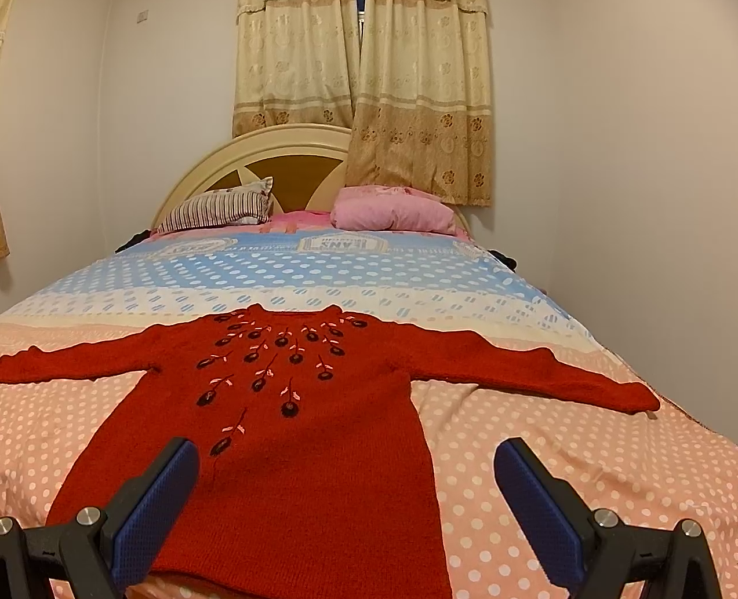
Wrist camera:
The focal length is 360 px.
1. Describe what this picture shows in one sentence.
A red knitted sweater with a dark embroidered pattern lies spread out on a polka-dot bed cover, with pillows, a curved headboard and patterned curtains behind it and two gripper fingers in front.
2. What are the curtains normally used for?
Covering a window
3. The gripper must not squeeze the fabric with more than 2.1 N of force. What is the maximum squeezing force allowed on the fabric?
The maximum squeezing force allowed is 2.1 N.
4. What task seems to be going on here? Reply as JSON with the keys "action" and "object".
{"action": "fold", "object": "red sweater"}
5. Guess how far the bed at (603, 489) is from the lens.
~253 millimeters.
